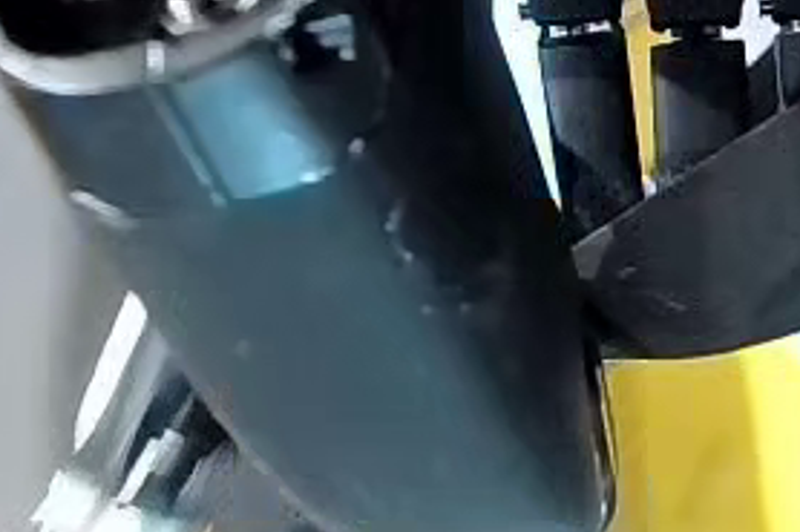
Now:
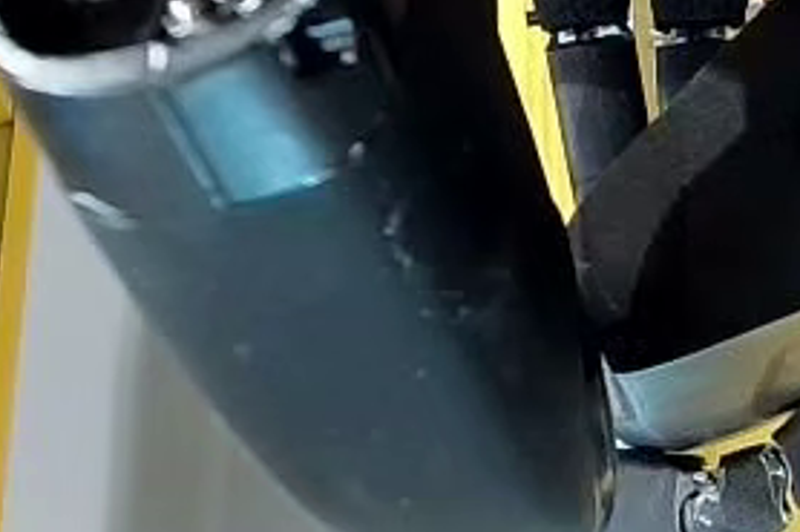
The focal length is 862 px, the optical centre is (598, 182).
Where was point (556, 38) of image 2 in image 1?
on the gripper
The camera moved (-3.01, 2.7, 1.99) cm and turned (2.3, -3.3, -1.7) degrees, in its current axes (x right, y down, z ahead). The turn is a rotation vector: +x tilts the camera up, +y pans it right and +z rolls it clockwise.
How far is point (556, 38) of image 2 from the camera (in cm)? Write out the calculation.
In image 1: it moves with the camera, so can't triangulate
Estimated depth ≈ 13.6 cm
